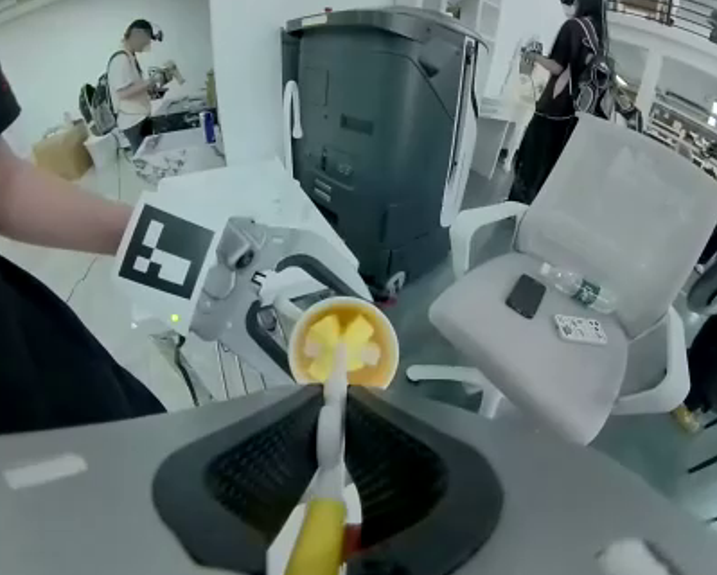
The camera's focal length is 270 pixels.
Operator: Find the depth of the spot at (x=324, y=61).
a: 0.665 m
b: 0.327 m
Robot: a
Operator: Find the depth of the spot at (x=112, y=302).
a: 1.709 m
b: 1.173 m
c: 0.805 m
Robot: b
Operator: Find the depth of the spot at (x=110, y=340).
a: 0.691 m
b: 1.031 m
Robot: b
